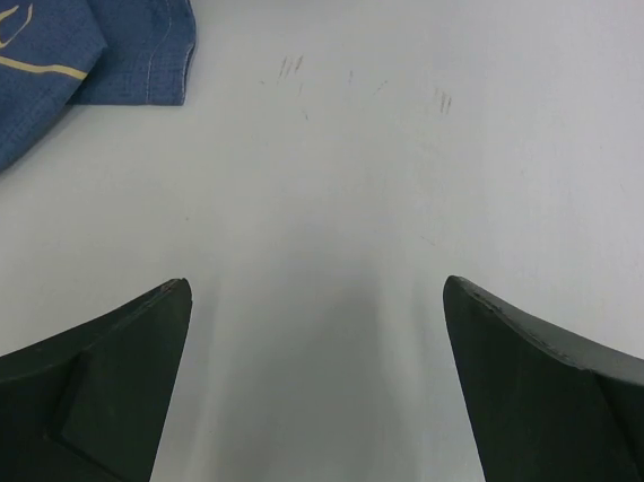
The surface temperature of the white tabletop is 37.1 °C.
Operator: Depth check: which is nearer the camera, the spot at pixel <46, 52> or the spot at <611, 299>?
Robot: the spot at <611, 299>
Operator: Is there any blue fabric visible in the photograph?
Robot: Yes, blue fabric is visible in the photograph.
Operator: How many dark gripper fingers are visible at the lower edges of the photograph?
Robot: Two dark gripper fingers are visible.
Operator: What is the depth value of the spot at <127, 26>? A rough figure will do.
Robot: 27 centimetres
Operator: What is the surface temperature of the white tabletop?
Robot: The surface temperature of the white tabletop is 37.1 °C.
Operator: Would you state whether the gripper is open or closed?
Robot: The gripper is open.
